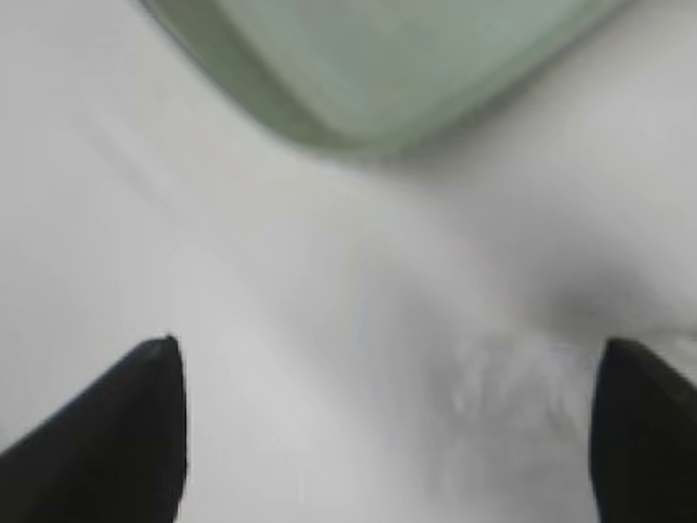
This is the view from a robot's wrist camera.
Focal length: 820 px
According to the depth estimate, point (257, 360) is 29.2 cm from the camera.
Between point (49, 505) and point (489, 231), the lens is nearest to point (49, 505).
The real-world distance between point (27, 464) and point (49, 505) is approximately 0.9 cm.
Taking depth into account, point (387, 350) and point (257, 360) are 4.5 cm apart.
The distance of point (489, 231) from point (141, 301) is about 12.5 cm.
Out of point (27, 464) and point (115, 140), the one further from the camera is point (115, 140).
